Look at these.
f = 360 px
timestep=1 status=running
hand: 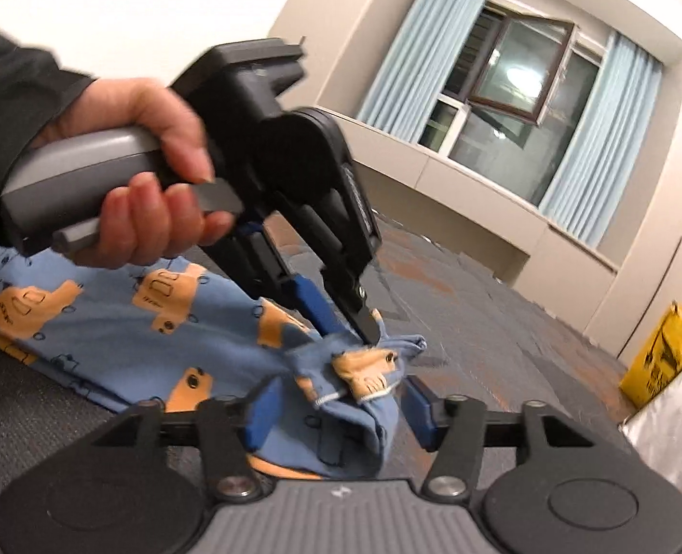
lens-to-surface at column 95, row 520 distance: 4 centimeters
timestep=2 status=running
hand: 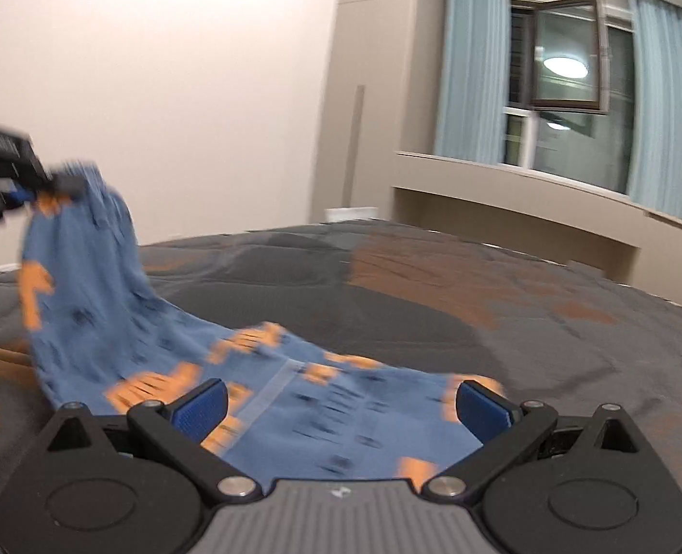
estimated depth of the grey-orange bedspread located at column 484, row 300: 58 centimeters
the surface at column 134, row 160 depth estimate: 128 centimeters
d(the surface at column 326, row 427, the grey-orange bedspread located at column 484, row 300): 45 centimeters
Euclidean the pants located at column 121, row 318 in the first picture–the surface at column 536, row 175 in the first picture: 267 centimeters
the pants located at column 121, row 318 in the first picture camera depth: 18 centimeters
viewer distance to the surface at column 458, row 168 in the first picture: 162 centimeters
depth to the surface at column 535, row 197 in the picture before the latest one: 225 centimeters
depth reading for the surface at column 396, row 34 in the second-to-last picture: 203 centimeters
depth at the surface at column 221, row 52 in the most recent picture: 142 centimeters
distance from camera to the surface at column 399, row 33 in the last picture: 171 centimeters
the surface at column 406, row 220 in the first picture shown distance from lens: 213 centimeters
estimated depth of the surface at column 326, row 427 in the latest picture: 21 centimeters
